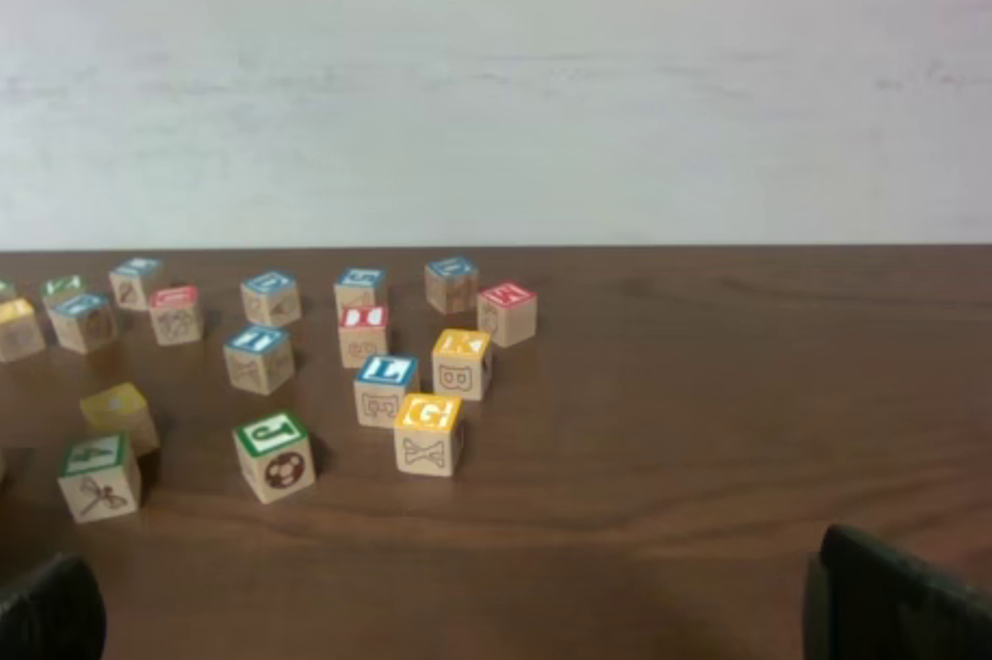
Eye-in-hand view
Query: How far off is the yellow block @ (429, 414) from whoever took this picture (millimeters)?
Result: Roughly 357 millimeters.
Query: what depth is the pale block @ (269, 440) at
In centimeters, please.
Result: It's roughly 34.5 centimeters from the lens.
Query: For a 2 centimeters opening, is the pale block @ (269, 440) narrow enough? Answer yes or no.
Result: No.
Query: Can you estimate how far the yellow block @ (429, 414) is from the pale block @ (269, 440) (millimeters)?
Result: About 80 millimeters.
